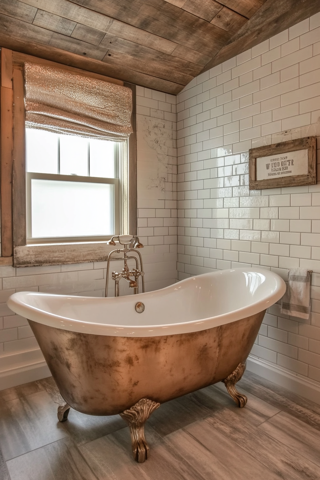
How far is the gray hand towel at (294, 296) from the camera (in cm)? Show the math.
Endpoints: (304, 268), (293, 316)
Real size: about 33.2 cm
Size in pixels = sqrt((304 - 293)^2 + (316 - 268)^2) = 49 px
Focal length: about 320 px
Depth = focal length * real size / size in pixels = 320 * 33.2 / 49 = 216.8 cm
